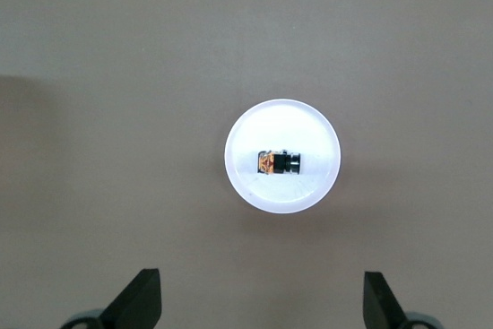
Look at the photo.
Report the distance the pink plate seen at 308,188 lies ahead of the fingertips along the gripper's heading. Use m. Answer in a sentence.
Measured along the approach axis, the fingertips are short of the pink plate seen at 308,188 by 0.408 meters.
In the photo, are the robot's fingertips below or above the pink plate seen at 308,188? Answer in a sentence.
In the photo, the robot's fingertips are below the pink plate seen at 308,188.
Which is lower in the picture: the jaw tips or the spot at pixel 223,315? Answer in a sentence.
The spot at pixel 223,315 is lower in the picture.
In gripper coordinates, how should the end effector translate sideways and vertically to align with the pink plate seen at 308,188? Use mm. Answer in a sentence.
Aligning the claw with the pink plate seen at 308,188 in the gripper's frame takes 49 millimeters right and 45 millimeters down.
